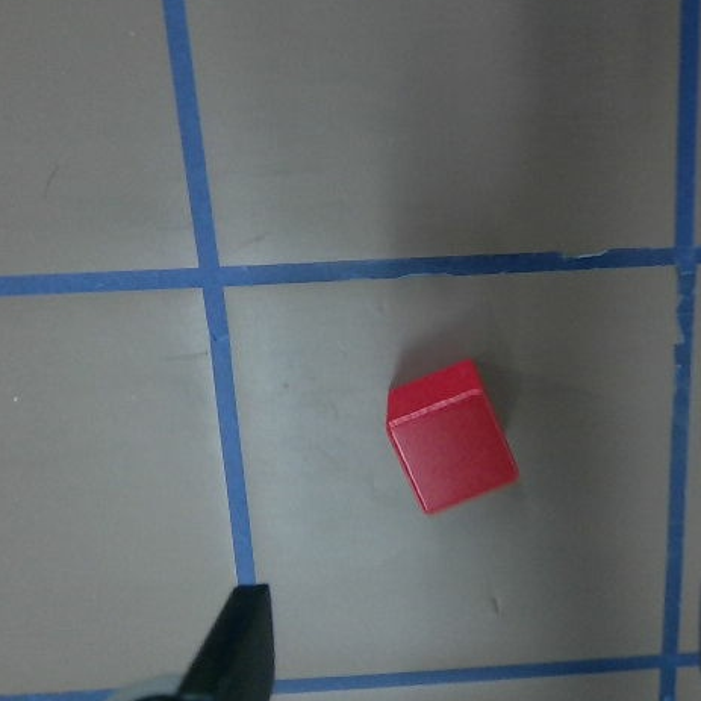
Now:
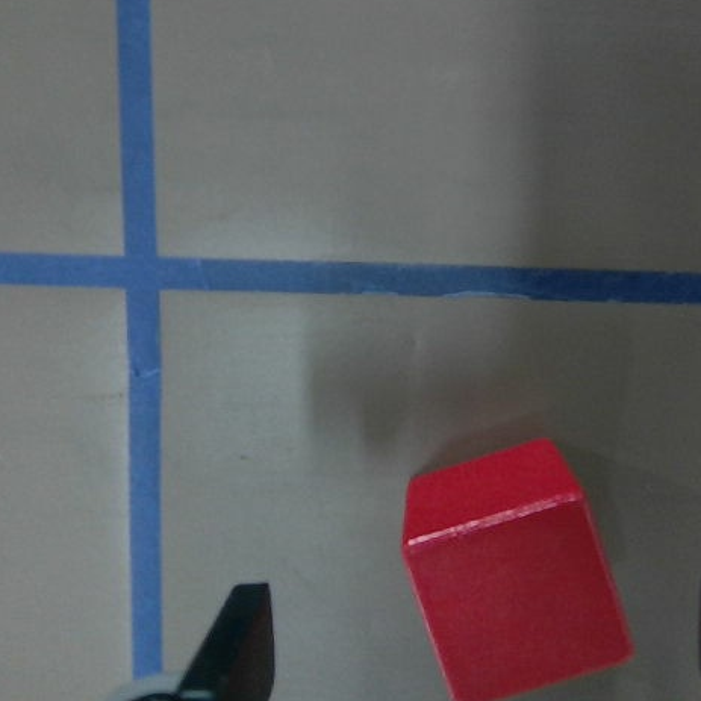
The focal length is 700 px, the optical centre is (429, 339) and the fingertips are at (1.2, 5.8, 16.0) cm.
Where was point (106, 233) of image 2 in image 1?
[186, 254]
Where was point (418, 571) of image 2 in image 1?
[395, 441]
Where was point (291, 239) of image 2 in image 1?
[302, 250]
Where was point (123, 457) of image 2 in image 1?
[211, 392]
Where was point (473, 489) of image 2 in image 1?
[423, 391]
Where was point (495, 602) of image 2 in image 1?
[439, 454]
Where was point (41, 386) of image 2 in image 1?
[155, 353]
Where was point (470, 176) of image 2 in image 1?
[408, 202]
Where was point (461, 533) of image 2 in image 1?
[416, 416]
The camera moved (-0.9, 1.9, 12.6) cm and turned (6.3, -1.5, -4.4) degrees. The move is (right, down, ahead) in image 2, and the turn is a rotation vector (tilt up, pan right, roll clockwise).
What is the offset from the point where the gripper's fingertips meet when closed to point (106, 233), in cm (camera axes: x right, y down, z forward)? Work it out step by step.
In image 1: (186, 254)
Lens distortion: small
Corrected for the turn = (186, 254) rotated by (-6.3, 1.5, 4.4) degrees = (212, 314)
Parallax in x = 212 − 106 = 106 px
Pixels from centre = 212 − 429 = -217 px
Depth = (focal length × move right − pixels from centre × move ahead) / parallax = (700 × (-0.9) − (-217) × 12.6) / 106 = (-630 − (-2734.2)) / 106 = 2104.2 / 106 = 19.9 cm
Right of the camera = (x − centre x) × depth / focal length = (106 − 429) × 19.9 / 700 = -9.2 cm
Down from the camera = (y − centre y) × depth / focal length = (233 − 339) × 19.9 / 700 = -3.0 cm
Offset = (right, down, depth) − fingertips = (-9.2, -3.0, 19.9) − (1.2, 5.8, 16.0) = (-10.4, -8.8, 3.9) cm
Would the fingertips close on that exact spot? no
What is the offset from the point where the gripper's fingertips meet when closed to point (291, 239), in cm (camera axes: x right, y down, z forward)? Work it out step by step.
In image 1: (302, 250)
Lens distortion: small
Corrected for the turn = (302, 250) rotated by (-6.3, 1.5, 4.4) degrees = (326, 319)
Parallax in y = 319 − 239 = 80 px
Pixels from centre = 319 − 339 = -20 px
Depth = (focal length × move down − pixels from centre × move ahead) / parallax = (700 × 1.9 − (-20) × 12.6) / 80 = (1330 − (-252)) / 80 = 1582 / 80 = 19.8 cm
Right of the camera = (x − centre x) × depth / focal length = (291 − 429) × 19.8 / 700 = -3.9 cm
Down from the camera = (y − centre y) × depth / focal length = (239 − 339) × 19.8 / 700 = -2.8 cm
Offset = (right, down, depth) − fingertips = (-3.9, -2.8, 19.8) − (1.2, 5.8, 16.0) = (-5.1, -8.6, 3.8) cm
Would the fingertips close on that exact spot? no
